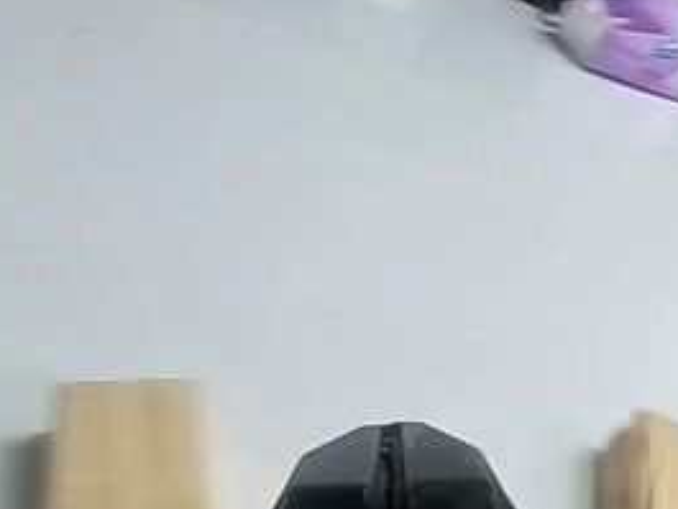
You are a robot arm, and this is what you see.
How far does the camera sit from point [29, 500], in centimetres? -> Roughly 17.5 centimetres.
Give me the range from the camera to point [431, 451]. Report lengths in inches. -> Roughly 3.2 inches.
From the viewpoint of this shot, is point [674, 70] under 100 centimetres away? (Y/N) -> Y.
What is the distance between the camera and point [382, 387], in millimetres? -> Roughly 251 millimetres.
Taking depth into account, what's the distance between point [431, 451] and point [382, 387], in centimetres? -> Roughly 17.1 centimetres.
